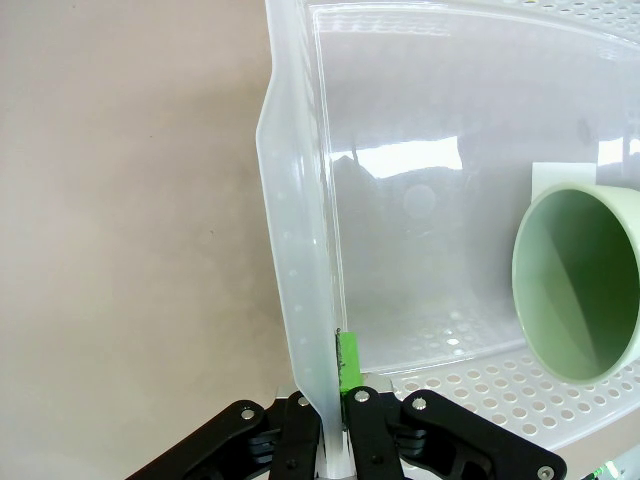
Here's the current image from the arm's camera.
Report the depth value at the spot at (x=230, y=124). Report lengths in metres. Reply in plain English.
The spot at (x=230, y=124) lies at roughly 0.149 m from the camera.
Farther one, the spot at (x=136, y=41) or the spot at (x=93, y=417)? Reply in plain English.
Comparing the spot at (x=136, y=41) with the spot at (x=93, y=417), the object at greater depth is the spot at (x=93, y=417).
How much distance separates the camera from the spot at (x=258, y=322) (metres)? Reply in plain English.
From where the picture was taken, the spot at (x=258, y=322) is about 0.180 m away.
